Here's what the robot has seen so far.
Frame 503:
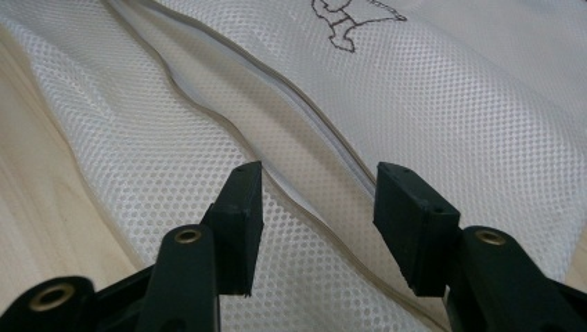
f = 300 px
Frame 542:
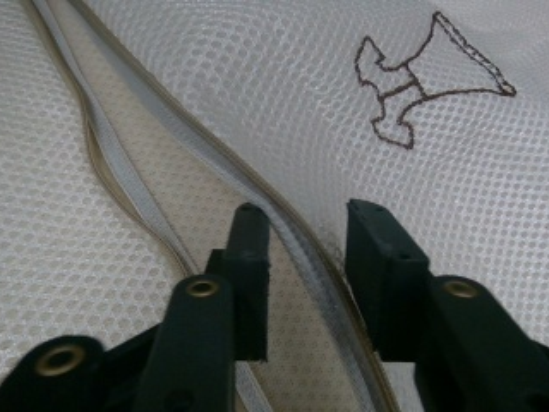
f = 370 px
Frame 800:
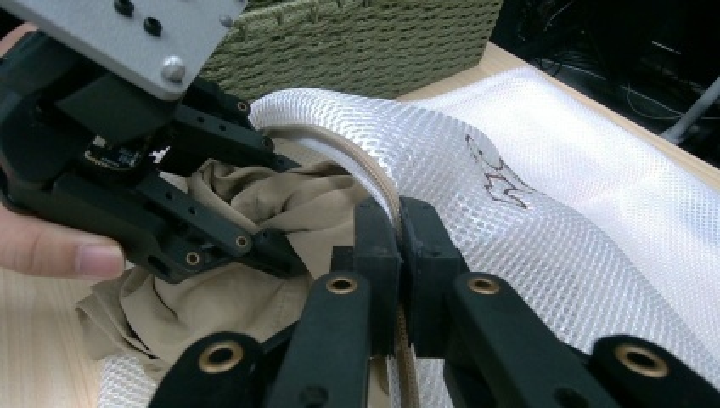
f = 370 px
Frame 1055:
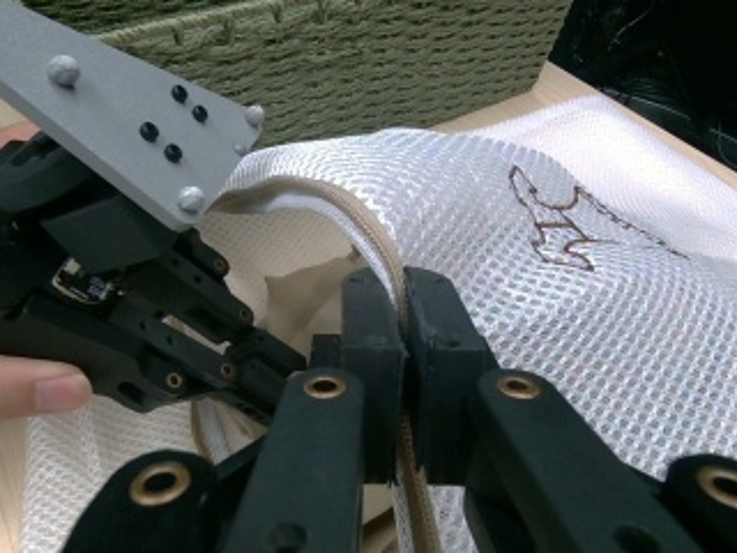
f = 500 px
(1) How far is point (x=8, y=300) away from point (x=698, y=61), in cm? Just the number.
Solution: 185.0
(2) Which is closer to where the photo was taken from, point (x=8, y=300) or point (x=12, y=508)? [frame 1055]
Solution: point (x=8, y=300)
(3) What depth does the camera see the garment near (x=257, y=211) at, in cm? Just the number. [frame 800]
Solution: 17.3
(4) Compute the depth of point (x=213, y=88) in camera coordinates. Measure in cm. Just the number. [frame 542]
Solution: 13.6
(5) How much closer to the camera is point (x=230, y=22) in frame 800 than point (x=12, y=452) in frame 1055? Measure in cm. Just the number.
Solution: 9.3
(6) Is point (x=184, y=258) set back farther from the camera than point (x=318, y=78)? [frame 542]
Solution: no
